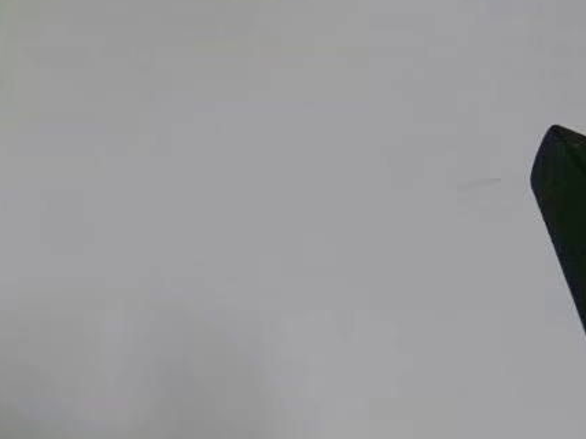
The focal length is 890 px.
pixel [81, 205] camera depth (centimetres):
30.3
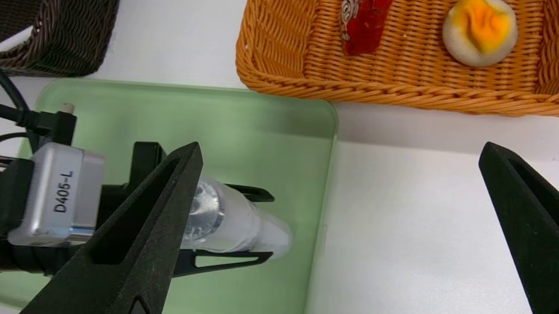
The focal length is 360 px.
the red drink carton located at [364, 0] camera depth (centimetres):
29.0
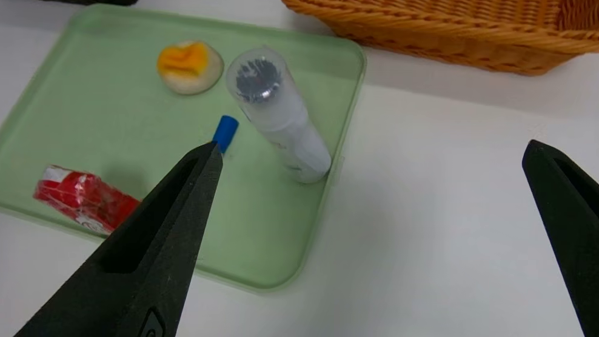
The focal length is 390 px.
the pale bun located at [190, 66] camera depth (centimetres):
41.6
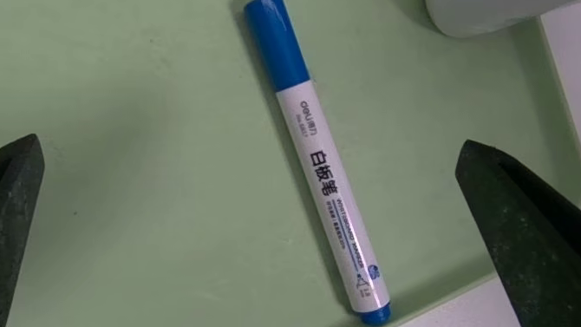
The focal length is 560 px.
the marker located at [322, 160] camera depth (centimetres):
23.3
